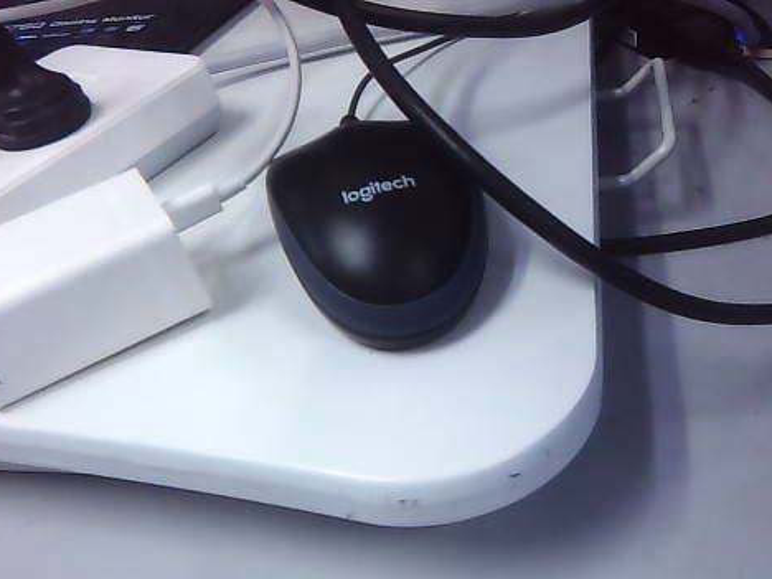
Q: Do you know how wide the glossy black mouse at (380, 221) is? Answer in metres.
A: approximately 0.054 m
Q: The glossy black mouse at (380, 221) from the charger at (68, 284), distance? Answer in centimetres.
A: approximately 8.4 cm
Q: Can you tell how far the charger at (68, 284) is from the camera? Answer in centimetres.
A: approximately 20.0 cm
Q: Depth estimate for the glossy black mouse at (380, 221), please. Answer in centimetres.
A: approximately 19.6 cm
